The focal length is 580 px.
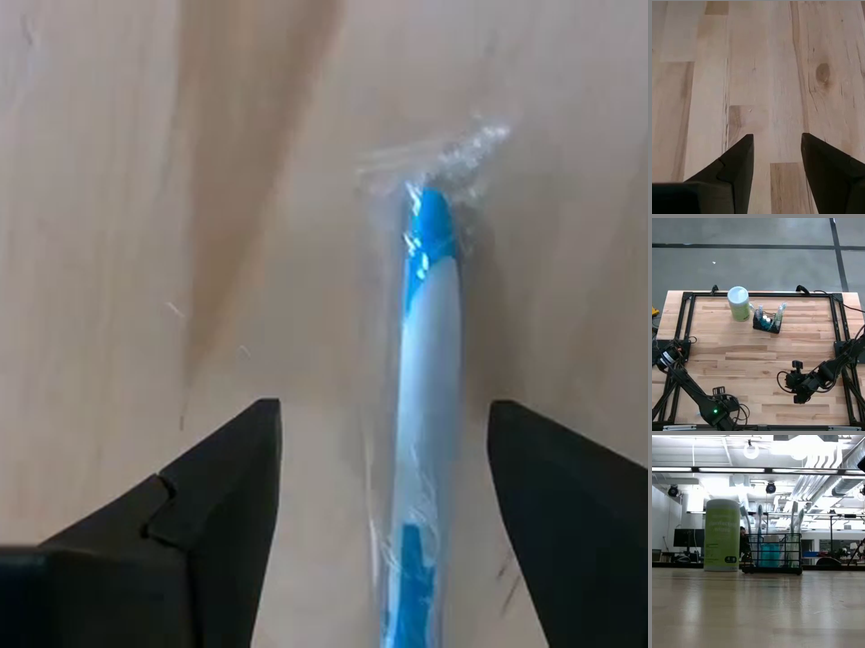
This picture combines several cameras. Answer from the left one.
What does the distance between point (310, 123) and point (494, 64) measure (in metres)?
0.033

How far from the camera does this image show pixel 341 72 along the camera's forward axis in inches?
4.02

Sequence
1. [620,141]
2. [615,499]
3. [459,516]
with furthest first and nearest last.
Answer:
[459,516] > [620,141] > [615,499]

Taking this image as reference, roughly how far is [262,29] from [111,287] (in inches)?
2.20

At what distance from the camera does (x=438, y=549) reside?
11.4cm

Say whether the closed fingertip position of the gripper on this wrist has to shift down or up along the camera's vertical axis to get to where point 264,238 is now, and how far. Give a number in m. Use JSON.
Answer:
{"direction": "up", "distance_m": 0.036}

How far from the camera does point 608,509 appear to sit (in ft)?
0.210

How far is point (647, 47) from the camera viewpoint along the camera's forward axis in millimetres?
97

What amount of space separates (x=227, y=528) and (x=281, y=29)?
8.2 centimetres

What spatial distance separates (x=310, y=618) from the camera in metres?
0.134

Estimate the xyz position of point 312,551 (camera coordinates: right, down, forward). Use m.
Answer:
(-0.003, 0.051, 0.129)

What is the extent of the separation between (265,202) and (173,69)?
2.8cm

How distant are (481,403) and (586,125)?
5.5 cm

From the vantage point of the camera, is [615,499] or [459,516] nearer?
[615,499]

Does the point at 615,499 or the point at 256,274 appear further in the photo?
the point at 256,274

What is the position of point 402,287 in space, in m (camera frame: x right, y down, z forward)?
(0.015, -0.007, 0.111)

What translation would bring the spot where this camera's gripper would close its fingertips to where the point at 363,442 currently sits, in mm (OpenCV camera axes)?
(-2, 4, 12)

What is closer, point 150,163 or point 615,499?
point 615,499

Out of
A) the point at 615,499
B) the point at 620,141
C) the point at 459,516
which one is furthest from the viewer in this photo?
the point at 459,516

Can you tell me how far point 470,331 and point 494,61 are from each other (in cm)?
4.8

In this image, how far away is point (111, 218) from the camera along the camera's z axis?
0.113 meters

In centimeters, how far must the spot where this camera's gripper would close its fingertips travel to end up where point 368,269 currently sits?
3.1

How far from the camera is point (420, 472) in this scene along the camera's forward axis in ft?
0.365

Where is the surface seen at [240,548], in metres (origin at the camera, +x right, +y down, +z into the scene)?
(-0.011, 0.030, 0.077)

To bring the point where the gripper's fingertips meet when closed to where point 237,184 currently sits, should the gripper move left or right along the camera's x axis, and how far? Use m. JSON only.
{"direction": "left", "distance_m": 0.027}

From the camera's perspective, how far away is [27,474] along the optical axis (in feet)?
0.427

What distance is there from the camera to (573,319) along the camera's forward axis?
0.362ft
